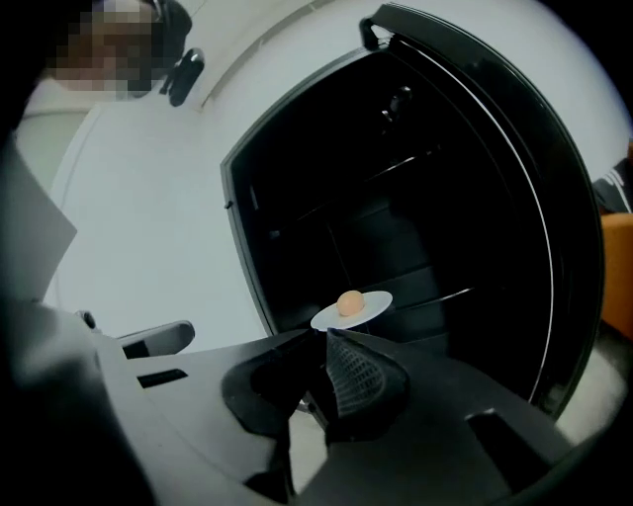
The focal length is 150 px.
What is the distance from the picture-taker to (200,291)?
0.617 metres

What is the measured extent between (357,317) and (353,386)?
0.166 meters

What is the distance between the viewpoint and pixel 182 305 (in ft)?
1.907

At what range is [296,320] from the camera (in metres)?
0.263

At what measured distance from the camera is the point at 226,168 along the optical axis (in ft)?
0.835

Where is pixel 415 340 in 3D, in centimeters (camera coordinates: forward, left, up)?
(37.5, -30.2, -27.2)

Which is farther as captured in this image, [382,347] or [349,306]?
[349,306]

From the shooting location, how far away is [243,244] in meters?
0.239

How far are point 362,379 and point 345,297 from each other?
0.632ft

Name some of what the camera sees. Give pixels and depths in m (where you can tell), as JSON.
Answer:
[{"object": "plate", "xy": [373, 306]}, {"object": "open fridge door", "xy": [539, 198]}, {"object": "food", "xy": [349, 302], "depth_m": 0.248}]

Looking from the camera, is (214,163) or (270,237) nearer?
(270,237)

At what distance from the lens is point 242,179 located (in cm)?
26.7

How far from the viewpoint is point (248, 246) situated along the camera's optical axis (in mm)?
239

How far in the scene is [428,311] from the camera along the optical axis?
1.168ft

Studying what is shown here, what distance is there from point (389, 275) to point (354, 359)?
0.388 metres

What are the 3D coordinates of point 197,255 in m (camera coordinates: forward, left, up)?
(0.653, 0.628, -0.014)

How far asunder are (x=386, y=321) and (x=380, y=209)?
344 millimetres

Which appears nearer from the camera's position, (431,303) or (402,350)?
(402,350)
